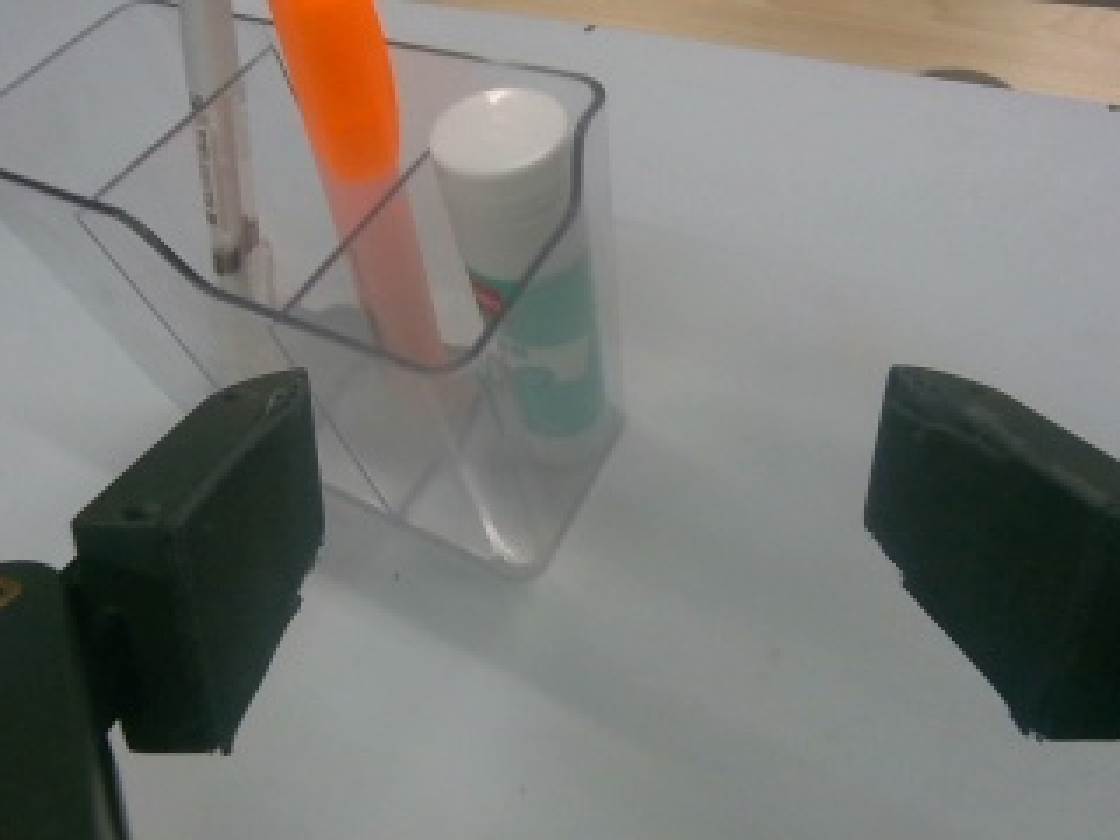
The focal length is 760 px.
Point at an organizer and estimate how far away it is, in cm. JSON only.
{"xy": [453, 453], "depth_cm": 14.5}
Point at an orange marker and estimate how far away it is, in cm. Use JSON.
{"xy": [334, 43], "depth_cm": 13.6}
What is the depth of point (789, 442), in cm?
20.5
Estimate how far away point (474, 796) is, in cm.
16.5
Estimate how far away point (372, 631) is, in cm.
19.0
